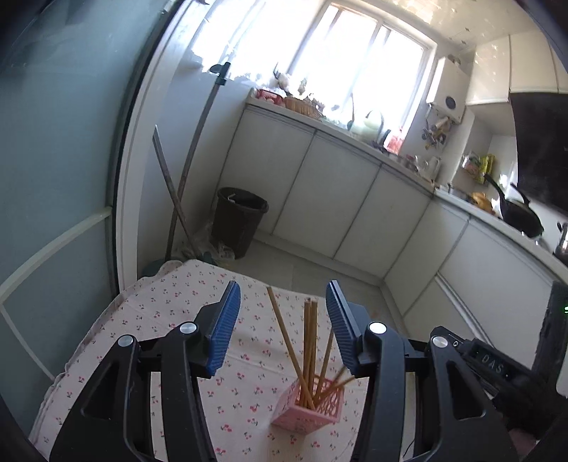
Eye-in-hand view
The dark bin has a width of 21.2cm.
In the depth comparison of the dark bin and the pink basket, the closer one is the pink basket.
